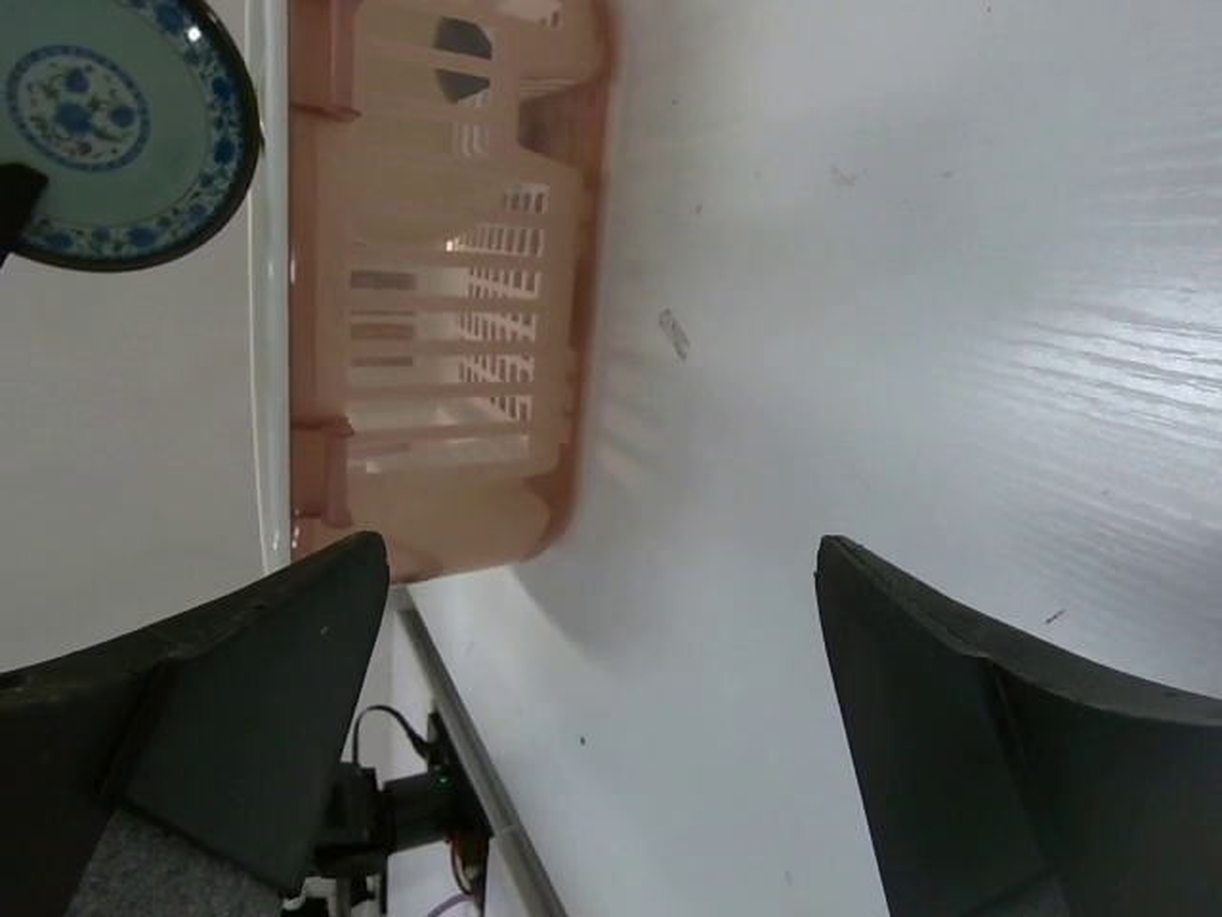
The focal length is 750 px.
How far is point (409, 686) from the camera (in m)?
0.870
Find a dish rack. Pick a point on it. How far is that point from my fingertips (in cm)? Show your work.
Where the fingertips would meet: pixel (598, 549), depth: about 14.9 cm
Dish rack: pixel (434, 230), depth: about 35.5 cm
Ahead = object depth - fingertip depth = 35.5 - 14.9 = 20.6 cm
Right of the fingertips: about -8.6 cm
Down from the fingertips: about -12.5 cm
Straight-line distance = sqrt(ahead^2 + right^2 + down^2) = sqrt(20.6^2 + (-8.6)^2 + (-12.5)^2) = 25.6 cm
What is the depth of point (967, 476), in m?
0.208
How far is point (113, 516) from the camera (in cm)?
76.6
